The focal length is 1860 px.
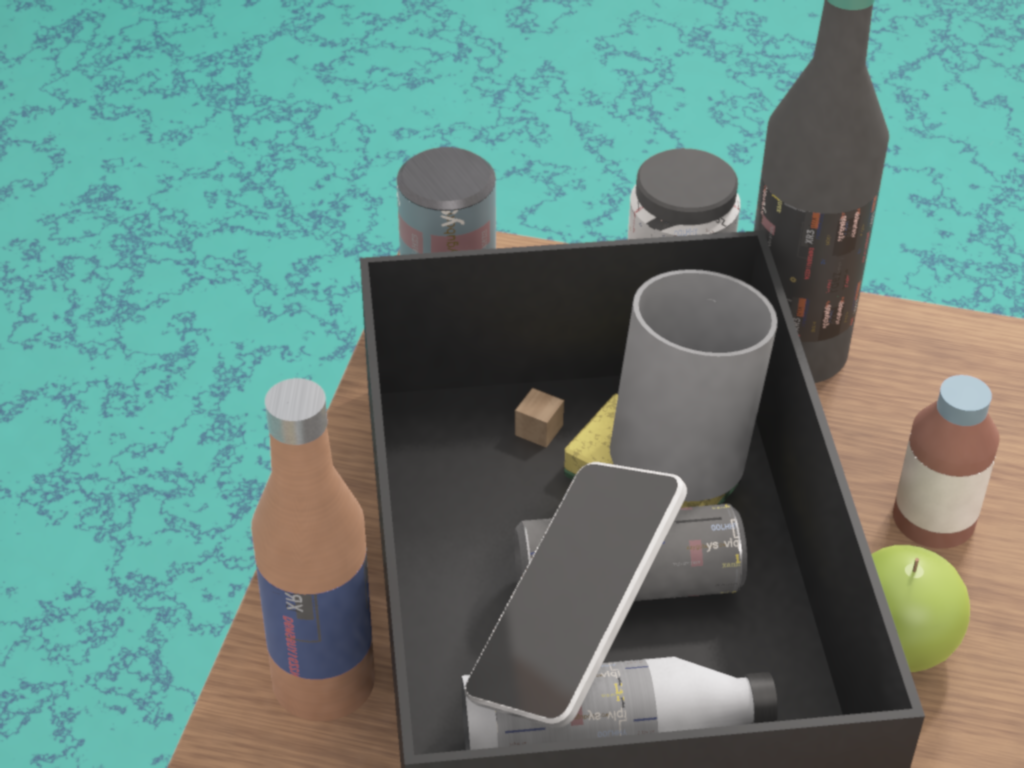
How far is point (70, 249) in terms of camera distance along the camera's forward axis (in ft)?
8.76

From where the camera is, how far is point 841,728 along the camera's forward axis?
0.92 meters

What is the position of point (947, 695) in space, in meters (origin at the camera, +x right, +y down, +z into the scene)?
(0.254, 0.182, 1.081)

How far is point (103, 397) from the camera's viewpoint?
8.060ft

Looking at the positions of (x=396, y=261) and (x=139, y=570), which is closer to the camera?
(x=396, y=261)

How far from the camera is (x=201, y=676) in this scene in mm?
2135

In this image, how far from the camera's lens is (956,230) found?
272.1 cm

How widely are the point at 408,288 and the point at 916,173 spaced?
1784 mm

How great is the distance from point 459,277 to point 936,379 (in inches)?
13.43

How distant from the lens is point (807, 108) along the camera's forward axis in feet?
3.70

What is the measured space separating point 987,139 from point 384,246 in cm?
96.0

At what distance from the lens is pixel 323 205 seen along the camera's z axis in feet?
9.01

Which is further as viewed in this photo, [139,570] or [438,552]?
[139,570]

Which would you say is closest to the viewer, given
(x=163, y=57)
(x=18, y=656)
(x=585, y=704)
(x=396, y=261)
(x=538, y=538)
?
(x=585, y=704)

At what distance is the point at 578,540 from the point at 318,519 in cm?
15.2

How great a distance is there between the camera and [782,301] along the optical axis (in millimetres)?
1145

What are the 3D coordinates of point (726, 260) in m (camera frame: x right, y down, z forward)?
(0.139, -0.080, 1.202)
